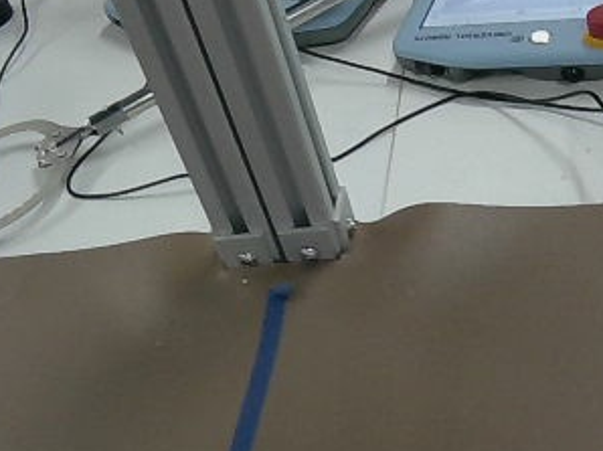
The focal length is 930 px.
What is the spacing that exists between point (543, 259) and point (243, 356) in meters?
0.148

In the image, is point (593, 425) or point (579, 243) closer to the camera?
point (593, 425)

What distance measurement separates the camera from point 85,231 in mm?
734

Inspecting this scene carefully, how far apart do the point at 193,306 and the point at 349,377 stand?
100 mm

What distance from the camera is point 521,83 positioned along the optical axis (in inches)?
27.86

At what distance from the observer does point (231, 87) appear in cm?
40.7

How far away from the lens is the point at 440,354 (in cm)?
41.2

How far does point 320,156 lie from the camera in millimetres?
446

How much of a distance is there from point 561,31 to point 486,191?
0.487ft

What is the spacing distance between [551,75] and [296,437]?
1.341ft

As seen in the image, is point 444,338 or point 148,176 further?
point 148,176

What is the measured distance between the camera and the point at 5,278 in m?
0.539

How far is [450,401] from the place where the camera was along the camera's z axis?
393mm

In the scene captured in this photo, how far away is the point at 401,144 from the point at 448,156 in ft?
0.137

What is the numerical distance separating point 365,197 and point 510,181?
0.103 metres

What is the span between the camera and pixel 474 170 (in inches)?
25.75

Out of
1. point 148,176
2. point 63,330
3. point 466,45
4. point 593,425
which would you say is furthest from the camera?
point 148,176

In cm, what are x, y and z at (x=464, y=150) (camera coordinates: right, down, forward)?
(11.8, -5.4, 67.2)

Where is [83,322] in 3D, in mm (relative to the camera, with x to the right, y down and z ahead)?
(-113, 50, 493)

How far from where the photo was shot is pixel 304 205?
44.6 centimetres

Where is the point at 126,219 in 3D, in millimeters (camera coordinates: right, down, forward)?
(-136, -5, 732)

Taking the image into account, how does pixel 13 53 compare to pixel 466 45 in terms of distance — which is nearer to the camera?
pixel 466 45

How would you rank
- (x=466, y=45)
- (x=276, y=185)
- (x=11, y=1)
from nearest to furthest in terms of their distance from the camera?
(x=276, y=185) → (x=466, y=45) → (x=11, y=1)
